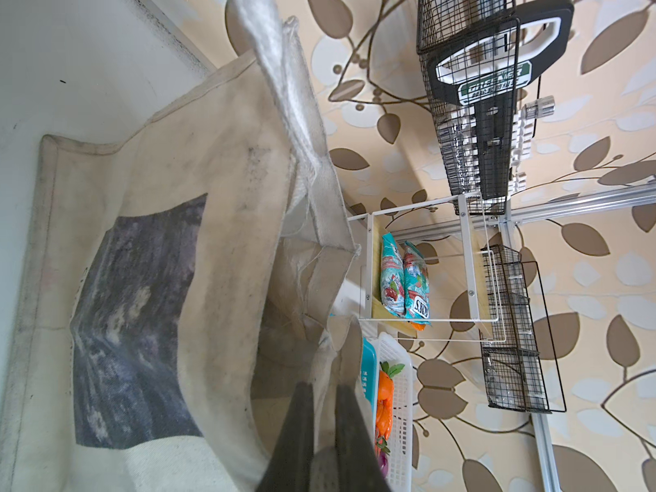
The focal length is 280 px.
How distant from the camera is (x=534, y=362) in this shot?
26.76 inches

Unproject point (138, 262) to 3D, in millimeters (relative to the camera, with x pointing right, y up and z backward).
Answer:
(-133, -11, -192)

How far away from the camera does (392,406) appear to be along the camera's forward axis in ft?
2.571

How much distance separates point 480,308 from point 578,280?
0.526 metres

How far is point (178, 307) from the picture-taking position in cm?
15.2

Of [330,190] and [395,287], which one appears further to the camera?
[395,287]

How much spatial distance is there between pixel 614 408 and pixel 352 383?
871 millimetres

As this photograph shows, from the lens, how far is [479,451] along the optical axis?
71.9 centimetres

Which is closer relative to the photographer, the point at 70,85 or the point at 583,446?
the point at 70,85

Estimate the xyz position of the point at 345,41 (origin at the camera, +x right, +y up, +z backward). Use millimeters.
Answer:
(28, 310, -444)

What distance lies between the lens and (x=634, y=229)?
2.316ft

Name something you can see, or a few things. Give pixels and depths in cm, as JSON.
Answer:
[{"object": "dark panel", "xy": [133, 324], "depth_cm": 17.3}]

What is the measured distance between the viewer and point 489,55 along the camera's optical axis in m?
0.290

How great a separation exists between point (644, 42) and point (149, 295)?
0.714 metres

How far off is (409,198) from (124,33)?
70.8 centimetres

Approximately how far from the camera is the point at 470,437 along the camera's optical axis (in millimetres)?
737

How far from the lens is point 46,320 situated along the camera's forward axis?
10.25 inches
